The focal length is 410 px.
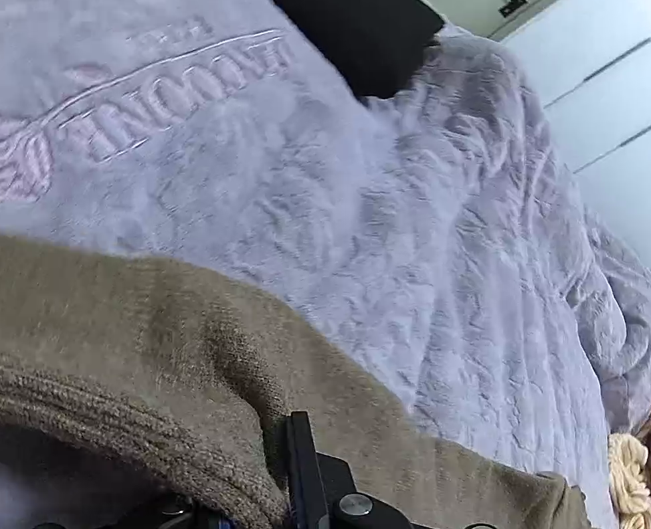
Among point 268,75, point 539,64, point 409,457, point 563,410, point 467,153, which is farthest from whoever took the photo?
point 539,64

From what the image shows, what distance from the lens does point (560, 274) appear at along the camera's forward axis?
1.684 ft

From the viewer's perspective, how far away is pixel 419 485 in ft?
0.52

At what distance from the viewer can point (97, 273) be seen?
9.9cm

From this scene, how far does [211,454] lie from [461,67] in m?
0.43

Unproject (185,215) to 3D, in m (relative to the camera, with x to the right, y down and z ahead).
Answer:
(-0.050, -0.018, 0.143)

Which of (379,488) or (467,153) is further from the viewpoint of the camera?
(467,153)

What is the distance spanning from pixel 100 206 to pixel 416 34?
37.1 cm

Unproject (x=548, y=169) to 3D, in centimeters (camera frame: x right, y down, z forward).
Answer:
(27.4, -12.1, 44.5)

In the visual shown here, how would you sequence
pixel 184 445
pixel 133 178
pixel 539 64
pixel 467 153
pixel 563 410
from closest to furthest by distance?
pixel 184 445 < pixel 133 178 < pixel 467 153 < pixel 563 410 < pixel 539 64

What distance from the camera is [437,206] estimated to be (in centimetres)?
27.0

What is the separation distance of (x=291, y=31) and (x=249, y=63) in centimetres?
8.4

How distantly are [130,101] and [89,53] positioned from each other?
31 millimetres

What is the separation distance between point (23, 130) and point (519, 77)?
43.5cm

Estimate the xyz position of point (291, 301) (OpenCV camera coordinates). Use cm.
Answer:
(-1.3, 1.4, 16.0)

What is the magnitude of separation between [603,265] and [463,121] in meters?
0.73

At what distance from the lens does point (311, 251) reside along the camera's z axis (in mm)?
176

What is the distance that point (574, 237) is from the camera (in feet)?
1.64

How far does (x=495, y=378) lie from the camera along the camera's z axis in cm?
26.4

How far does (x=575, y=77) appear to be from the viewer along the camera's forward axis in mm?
1722

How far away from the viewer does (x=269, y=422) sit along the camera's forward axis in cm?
10.1

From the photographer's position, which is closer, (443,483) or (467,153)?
(443,483)

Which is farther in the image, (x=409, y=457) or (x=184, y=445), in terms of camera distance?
(x=409, y=457)
